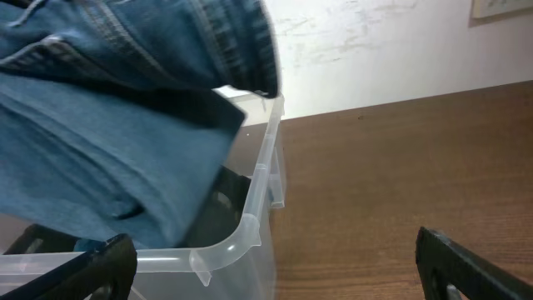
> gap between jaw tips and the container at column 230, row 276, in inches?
4.1 inches
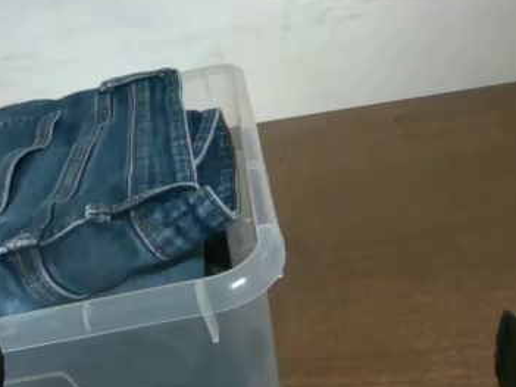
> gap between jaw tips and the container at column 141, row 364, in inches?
5.6 inches
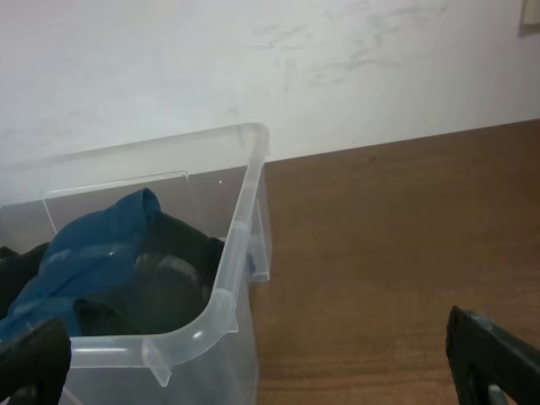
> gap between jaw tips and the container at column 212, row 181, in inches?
12.7 inches
